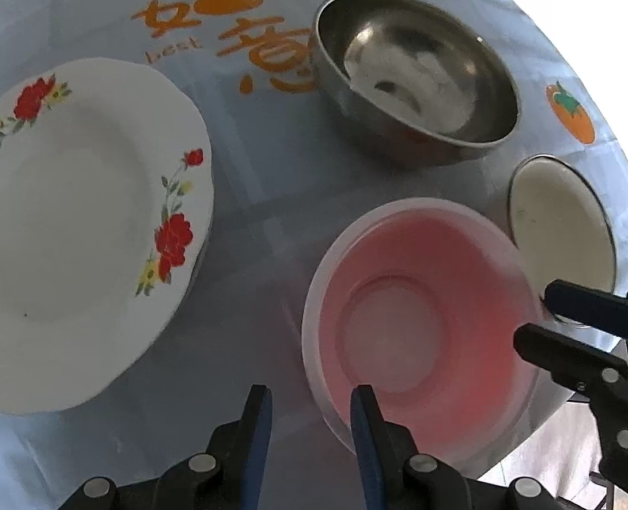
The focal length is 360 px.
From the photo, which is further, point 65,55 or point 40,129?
point 65,55

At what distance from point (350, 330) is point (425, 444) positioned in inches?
2.71

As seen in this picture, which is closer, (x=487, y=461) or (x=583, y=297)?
(x=583, y=297)

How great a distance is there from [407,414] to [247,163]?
160 millimetres

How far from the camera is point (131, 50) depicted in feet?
0.659

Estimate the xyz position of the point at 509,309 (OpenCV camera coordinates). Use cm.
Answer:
(9.7, 2.4, 15.5)

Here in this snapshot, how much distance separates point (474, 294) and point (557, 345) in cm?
5.9

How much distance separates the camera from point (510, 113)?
6.98 inches

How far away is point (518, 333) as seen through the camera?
0.131 meters

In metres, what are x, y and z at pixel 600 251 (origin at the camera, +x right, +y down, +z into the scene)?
(0.195, -0.011, 0.185)

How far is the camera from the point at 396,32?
0.198 m

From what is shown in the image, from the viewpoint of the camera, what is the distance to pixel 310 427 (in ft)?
0.525

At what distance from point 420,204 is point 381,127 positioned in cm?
4.3

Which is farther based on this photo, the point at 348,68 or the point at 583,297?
the point at 348,68

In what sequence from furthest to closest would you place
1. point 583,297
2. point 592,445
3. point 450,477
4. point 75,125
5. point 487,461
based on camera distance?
point 592,445, point 487,461, point 75,125, point 583,297, point 450,477

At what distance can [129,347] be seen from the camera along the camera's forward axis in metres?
0.115

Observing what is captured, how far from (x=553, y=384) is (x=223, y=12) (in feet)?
1.206

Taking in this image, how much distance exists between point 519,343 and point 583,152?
284 mm

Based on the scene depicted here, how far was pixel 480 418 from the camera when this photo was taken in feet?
0.469

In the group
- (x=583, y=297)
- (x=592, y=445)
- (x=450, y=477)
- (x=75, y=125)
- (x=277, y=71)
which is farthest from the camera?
(x=592, y=445)

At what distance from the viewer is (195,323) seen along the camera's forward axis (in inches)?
6.41

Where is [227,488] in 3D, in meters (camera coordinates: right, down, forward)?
(-0.019, 0.052, 0.065)

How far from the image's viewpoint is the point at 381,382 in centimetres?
17.4
